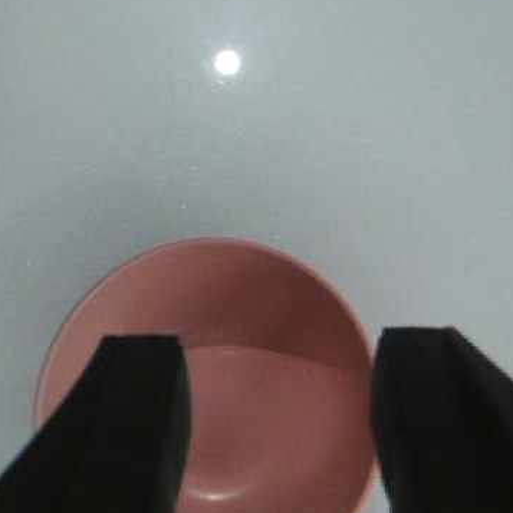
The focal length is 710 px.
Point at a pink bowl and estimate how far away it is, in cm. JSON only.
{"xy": [279, 463], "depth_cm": 30.3}
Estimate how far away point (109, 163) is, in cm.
36.3
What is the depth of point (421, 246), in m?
0.352
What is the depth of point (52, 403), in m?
0.274
